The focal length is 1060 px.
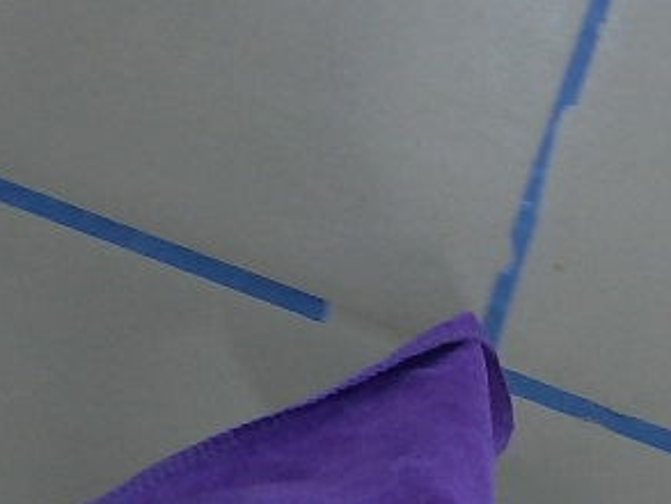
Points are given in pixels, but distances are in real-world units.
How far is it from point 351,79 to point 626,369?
18.3 cm

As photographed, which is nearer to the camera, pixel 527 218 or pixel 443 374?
pixel 443 374

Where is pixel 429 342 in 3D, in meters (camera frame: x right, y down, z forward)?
(0.038, 0.037, 0.429)

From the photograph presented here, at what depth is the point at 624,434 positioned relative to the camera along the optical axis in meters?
0.476

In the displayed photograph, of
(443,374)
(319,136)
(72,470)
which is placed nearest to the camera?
(443,374)

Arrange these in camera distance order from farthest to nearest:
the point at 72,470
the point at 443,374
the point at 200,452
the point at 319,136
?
the point at 319,136, the point at 72,470, the point at 443,374, the point at 200,452

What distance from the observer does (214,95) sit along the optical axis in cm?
48.0

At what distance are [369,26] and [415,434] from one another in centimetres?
21.2

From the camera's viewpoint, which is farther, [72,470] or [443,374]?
[72,470]

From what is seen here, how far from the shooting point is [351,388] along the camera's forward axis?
403mm

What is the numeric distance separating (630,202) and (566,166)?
0.113ft

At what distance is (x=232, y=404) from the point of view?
0.461 m

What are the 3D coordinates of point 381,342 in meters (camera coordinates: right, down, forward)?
(0.020, 0.040, 0.471)

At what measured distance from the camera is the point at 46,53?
0.476m

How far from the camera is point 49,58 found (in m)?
0.476

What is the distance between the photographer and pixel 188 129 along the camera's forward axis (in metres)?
0.477

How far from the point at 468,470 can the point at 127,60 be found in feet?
0.815

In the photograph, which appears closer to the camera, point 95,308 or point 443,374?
point 443,374

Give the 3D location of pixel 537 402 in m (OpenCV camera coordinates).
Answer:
(0.090, 0.067, 0.474)

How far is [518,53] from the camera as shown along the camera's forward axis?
0.497 metres

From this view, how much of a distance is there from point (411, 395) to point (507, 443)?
0.315 feet

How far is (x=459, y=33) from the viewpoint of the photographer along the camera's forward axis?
495 mm
